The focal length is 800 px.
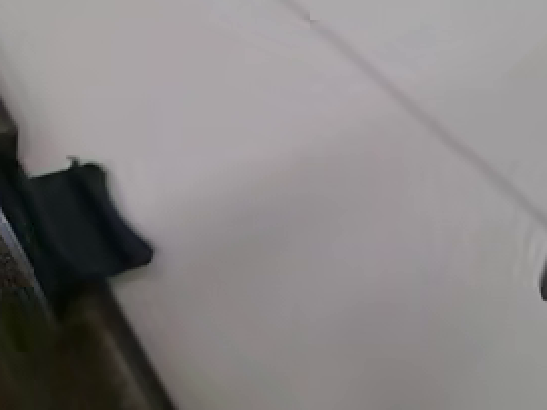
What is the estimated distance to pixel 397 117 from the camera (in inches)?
10.45

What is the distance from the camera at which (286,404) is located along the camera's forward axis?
0.180 m

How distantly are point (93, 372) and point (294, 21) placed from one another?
160 mm

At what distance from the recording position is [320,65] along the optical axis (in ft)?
0.898

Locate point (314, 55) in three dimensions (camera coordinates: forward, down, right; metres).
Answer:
(0.276, -0.050, 0.013)

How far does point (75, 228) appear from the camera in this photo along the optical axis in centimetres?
19.0

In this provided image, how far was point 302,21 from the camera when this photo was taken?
0.288 metres

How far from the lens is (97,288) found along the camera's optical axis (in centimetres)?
18.5

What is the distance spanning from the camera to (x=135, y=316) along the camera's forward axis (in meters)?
0.187

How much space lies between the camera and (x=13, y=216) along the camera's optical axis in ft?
0.594

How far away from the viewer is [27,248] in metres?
0.178

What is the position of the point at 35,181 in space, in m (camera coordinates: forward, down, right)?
(0.193, -0.006, -0.059)

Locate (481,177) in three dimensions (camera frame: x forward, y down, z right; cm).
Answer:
(25.5, -0.8, 6.3)

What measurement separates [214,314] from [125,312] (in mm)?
22
